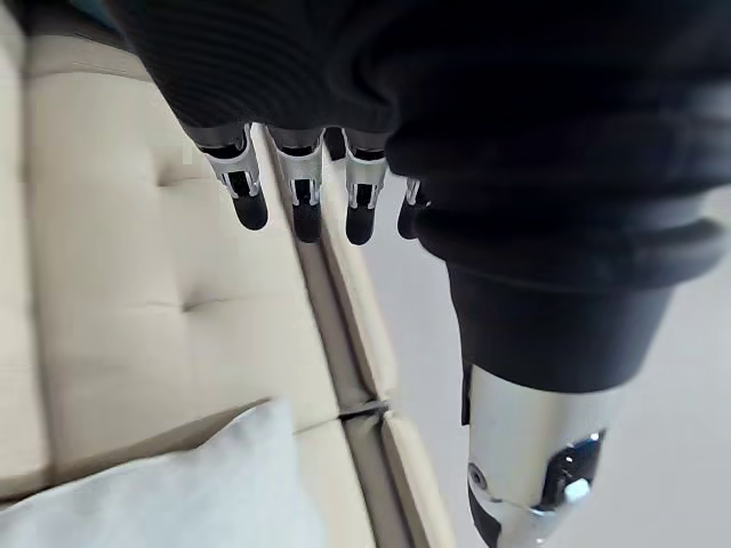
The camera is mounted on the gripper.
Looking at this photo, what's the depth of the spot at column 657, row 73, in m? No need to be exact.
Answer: 0.04
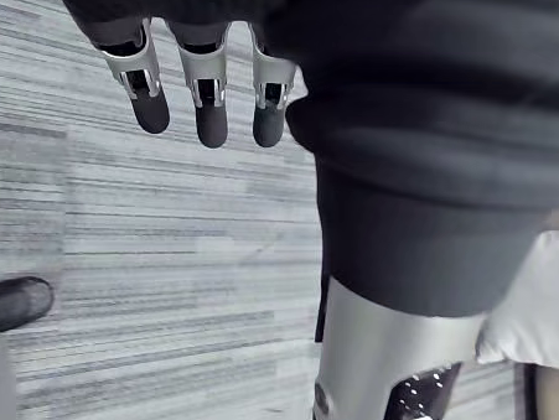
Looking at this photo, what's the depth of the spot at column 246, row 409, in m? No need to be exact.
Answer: 0.70
